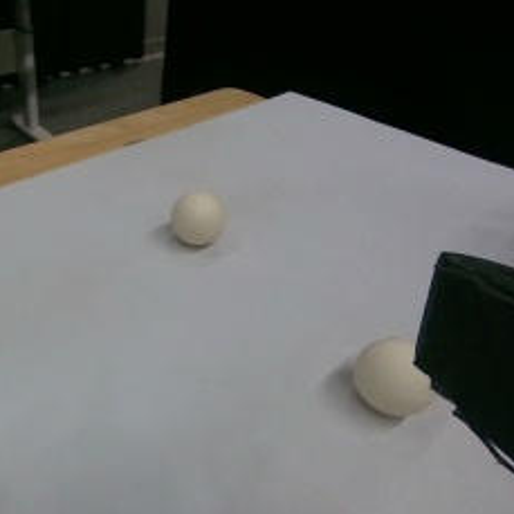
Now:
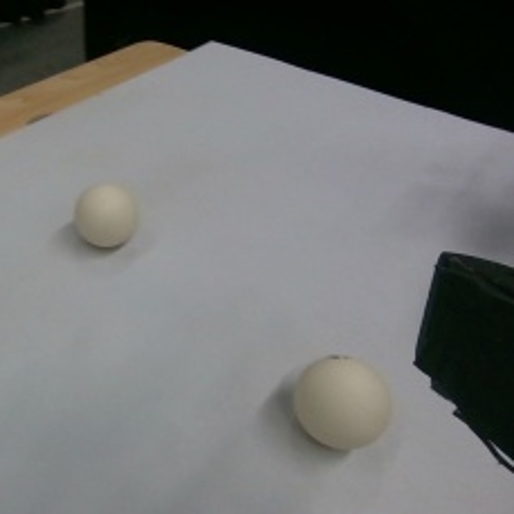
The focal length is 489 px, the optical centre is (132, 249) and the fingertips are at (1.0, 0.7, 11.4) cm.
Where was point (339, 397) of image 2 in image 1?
[394, 370]
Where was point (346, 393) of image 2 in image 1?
[400, 367]
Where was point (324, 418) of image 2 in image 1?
[381, 389]
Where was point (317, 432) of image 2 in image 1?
[374, 400]
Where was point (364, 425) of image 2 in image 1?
[416, 394]
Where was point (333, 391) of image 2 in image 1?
[389, 365]
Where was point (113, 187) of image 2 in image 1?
[206, 195]
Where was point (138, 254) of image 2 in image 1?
[223, 253]
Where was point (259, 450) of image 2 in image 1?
[322, 411]
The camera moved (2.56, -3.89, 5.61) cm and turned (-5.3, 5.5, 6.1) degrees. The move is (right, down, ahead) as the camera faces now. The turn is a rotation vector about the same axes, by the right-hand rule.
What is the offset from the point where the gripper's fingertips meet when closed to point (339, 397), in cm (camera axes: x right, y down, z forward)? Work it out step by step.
Same point in image 1: (394, 370)
Lens distortion: small
Without the rotation = (394, 370) rotated by (5.3, -5.5, -6.1) degrees = (341, 294)
Shift in y = 294 - 397 = -103 px
Pixels from centre = 294 - 249 = 45 px
Depth = (focal length * move down - pixels from centre * move ahead) / shift = (489 * (-3.89) - 45 * 5.61) / (-103) = (-1902.21 - 252.45) / (-103) = -2154.66 / (-103) = 20.9 cm
Right of the camera = (x - centre x) * depth / focal length = (339 - 132) * 20.9 / 489 = 8.8 cm
Down from the camera = (y - centre y) * depth / focal length = (397 - 249) * 20.9 / 489 = 6.3 cm
From the fingertips = (right, down, depth) - fingertips = (8.8, 6.3, 20.9) - (1.0, 0.7, 11.4) = (7.8, 5.6, 9.5) cm
Between the fingers? no
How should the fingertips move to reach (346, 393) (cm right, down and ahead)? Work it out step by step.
Same point in image 1: (400, 367)
Lens distortion: small
Without the rotation = (400, 367) rotated by (5.3, -5.5, -6.1) degrees = (346, 291)
Shift in y = 291 - 393 = -102 px
Pixels from centre = 291 - 249 = 42 px
Depth = (focal length * move down - pixels from centre * move ahead) / shift = (489 * (-3.89) - 42 * 5.61) / (-102) = (-1902.21 - 235.62) / (-102) = -2137.83 / (-102) = 21.0 cm
Right of the camera = (x - centre x) * depth / focal length = (346 - 132) * 21.0 / 489 = 9.2 cm
Down from the camera = (y - centre y) * depth / focal length = (393 - 249) * 21.0 / 489 = 6.2 cm
From the fingertips = (right, down, depth) - fingertips = (9.2, 6.2, 21.0) - (1.0, 0.7, 11.4) = (8.2, 5.5, 9.6) cm
Between the fingers? no
